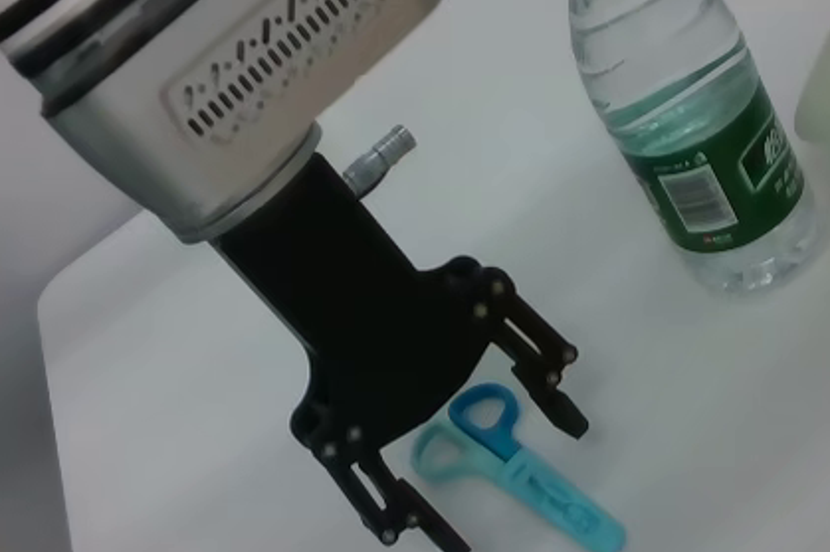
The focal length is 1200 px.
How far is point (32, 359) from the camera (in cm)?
86.9
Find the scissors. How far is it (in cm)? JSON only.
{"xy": [470, 450], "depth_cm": 49.7}
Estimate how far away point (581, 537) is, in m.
0.44
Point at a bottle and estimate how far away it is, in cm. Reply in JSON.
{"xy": [676, 93], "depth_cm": 42.8}
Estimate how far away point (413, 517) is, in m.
0.42
